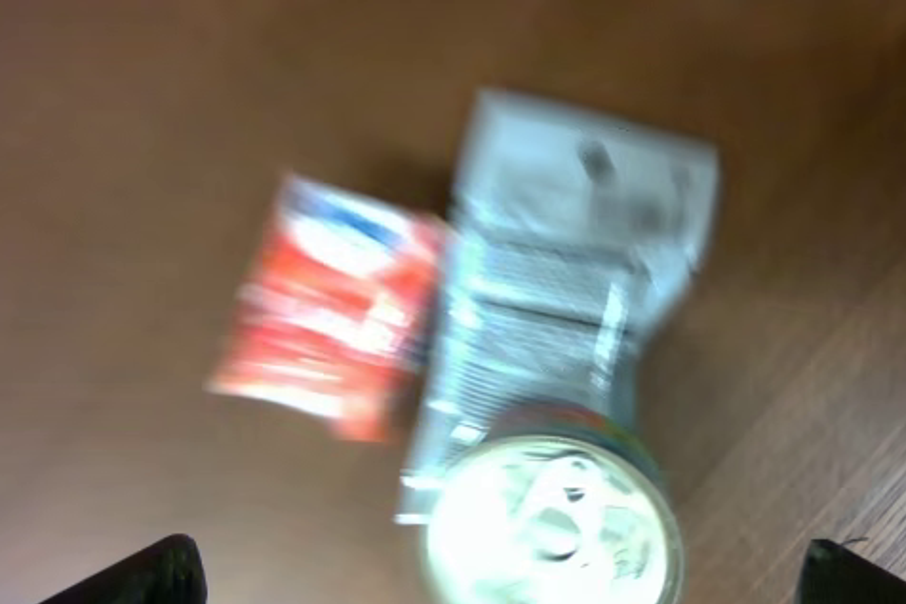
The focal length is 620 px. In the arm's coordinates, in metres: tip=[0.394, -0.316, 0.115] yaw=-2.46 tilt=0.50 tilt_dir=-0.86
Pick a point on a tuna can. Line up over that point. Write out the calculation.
Tuna can: at (551, 534)
Where the gripper would land: (506, 482)
Offset right in the image ≈ 0.012 m
Offset up in the image ≈ -0.015 m
Image right, in the arm's axes = (cos(yaw), sin(yaw)) = (cos(-2.46), sin(-2.46)) = (-0.777, -0.630)
Image up, in the arm's axes = (-sin(yaw), cos(yaw)) = (0.630, -0.777)
Move = offset right · image right + offset up · image up = 0.012 · (-0.777, -0.630) + (-0.015) · (0.630, -0.777) = (-0.019, 0.004) m
Target = tip + move = (0.394, -0.316) + (-0.019, 0.004) = (0.375, -0.312) m
Length of the move = √((-0.019)² + 0.004²) = 0.019 m
Already lined up (within 0.02 m)? 0.019 < 0.02, so yes
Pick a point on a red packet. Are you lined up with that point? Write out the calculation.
Red packet: at (339, 288)
Where the gripper would land: (506, 482)
Offset right in the image ≈ -0.052 m
Offset up in the image ≈ 0.058 m
Image right, in the arm's axes = (cos(yaw), sin(yaw)) = (cos(-2.46), sin(-2.46)) = (-0.777, -0.630)
Image up, in the arm's axes = (-sin(yaw), cos(yaw)) = (0.630, -0.777)
Move = offset right · image right + offset up · image up = -0.052 · (-0.777, -0.630) + 0.058 · (0.630, -0.777) = (0.077, -0.012) m
Target = tip + move = (0.394, -0.316) + (0.077, -0.012) = (0.471, -0.328) m
Length of the move = √(0.077² + (-0.012)²) = 0.078 m
Lined up (within 0.02 m)? 0.078 ≥ 0.02, so no
